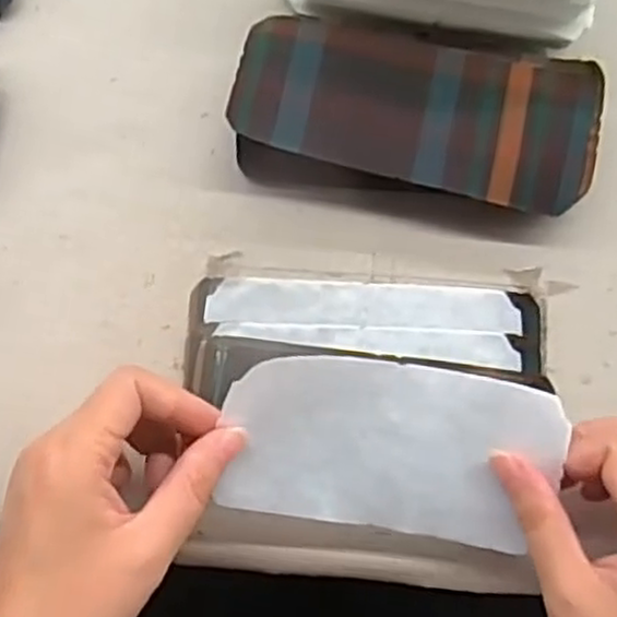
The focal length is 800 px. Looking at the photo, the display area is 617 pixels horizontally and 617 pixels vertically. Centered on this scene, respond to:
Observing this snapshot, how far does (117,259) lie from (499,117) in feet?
0.642

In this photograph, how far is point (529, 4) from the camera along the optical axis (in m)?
0.374

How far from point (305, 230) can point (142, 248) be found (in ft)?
0.263

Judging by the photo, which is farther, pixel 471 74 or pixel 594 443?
pixel 471 74

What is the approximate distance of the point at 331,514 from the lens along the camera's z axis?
0.340 meters

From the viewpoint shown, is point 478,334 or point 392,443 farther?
point 478,334

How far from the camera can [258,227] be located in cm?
39.5

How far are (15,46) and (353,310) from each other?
0.219m

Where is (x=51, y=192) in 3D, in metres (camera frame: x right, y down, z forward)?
(-0.126, -0.057, 0.391)

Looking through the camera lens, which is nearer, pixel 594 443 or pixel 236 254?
pixel 594 443

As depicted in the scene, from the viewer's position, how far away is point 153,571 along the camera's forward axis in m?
0.300

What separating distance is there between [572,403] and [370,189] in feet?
0.464

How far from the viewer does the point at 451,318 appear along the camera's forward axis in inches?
15.27

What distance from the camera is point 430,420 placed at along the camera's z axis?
34.2 centimetres

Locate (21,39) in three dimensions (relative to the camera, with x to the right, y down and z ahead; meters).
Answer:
(-0.147, -0.138, 0.406)

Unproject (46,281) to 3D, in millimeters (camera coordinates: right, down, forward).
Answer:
(-126, -13, 383)

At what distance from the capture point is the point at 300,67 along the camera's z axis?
1.247ft

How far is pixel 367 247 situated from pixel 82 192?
14.3cm

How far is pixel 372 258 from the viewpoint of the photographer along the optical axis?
394 mm

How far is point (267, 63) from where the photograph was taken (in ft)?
1.240

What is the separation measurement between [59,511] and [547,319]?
0.240 metres
